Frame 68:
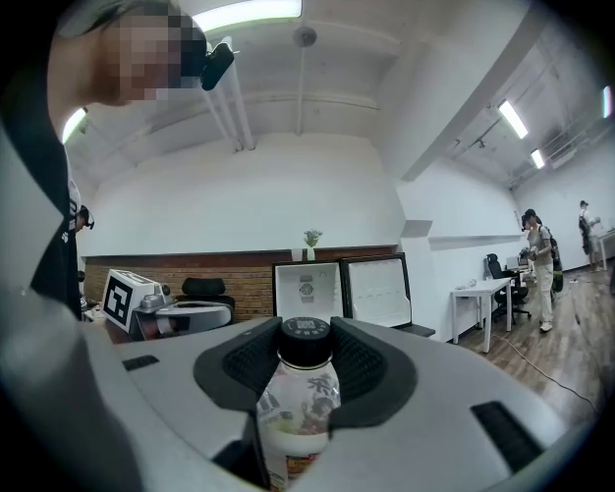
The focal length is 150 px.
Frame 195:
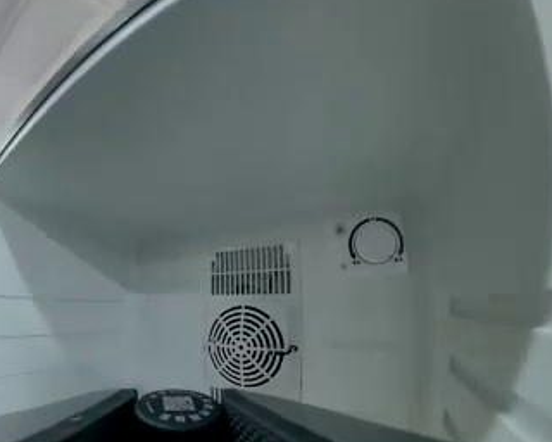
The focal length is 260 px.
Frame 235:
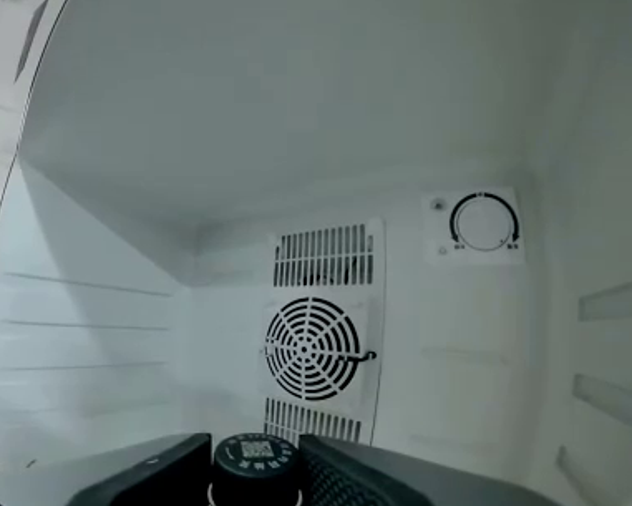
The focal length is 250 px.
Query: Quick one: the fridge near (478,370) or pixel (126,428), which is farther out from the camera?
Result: Pixel (126,428)
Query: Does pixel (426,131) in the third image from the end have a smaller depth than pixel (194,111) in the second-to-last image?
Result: No
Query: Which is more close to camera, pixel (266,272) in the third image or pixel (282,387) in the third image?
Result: Pixel (282,387) in the third image
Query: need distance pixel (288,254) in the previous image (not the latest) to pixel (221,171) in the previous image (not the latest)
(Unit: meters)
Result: About 0.1m
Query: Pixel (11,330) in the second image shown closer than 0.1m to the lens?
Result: No
